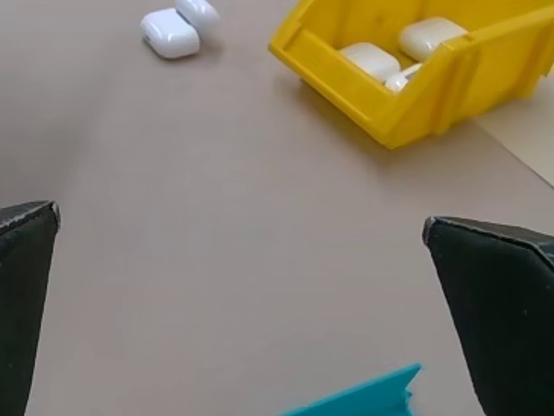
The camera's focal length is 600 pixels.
measured depth of point (x=399, y=384) = 9.4 inches.
point (x=548, y=34) camera depth = 15.8 inches.
closer: point (x=321, y=151) or point (x=20, y=252) = Point (x=20, y=252).
point (x=9, y=258) range from camera = 2.9 inches.
point (x=352, y=158) to point (x=20, y=252) straight line = 12.1 inches.
which nearer point (x=352, y=158) or point (x=437, y=11) = Point (x=352, y=158).
